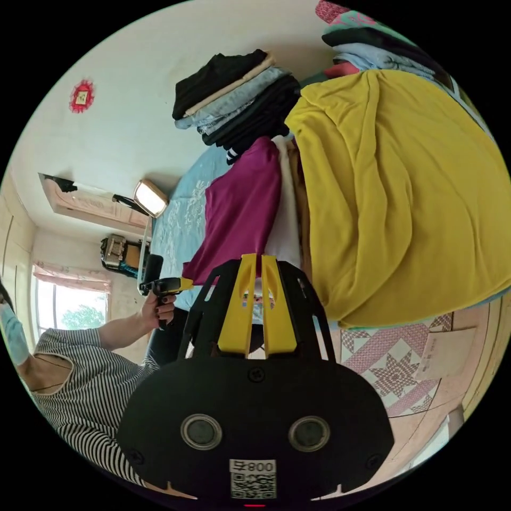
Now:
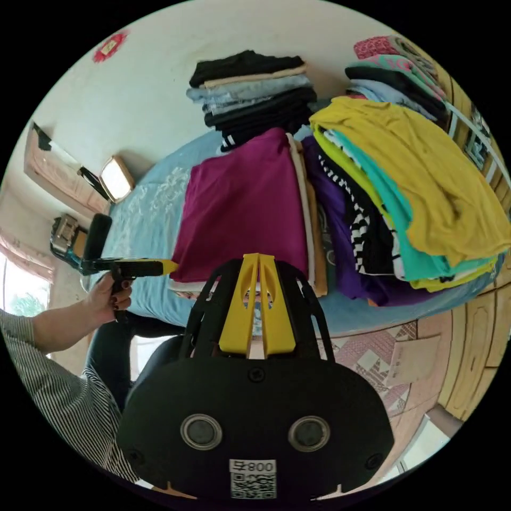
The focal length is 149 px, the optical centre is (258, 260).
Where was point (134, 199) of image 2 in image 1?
[171, 213]
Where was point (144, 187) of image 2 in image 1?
[177, 202]
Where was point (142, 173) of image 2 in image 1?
[172, 188]
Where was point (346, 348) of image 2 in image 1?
[378, 336]
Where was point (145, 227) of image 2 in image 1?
[184, 239]
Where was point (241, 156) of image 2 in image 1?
[238, 172]
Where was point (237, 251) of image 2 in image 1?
hidden
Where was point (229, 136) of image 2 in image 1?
[230, 148]
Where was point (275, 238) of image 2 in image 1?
[269, 251]
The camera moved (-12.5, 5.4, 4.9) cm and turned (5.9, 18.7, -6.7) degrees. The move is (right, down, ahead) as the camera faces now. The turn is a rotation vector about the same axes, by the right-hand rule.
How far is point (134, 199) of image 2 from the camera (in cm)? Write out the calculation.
In image 1: (171, 213)
Lens distortion: too large to triangulate
Estimated depth ≈ 98.9 cm
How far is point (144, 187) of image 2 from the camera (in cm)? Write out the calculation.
In image 1: (177, 202)
Lens distortion: too large to triangulate
Estimated depth ≈ 95.9 cm
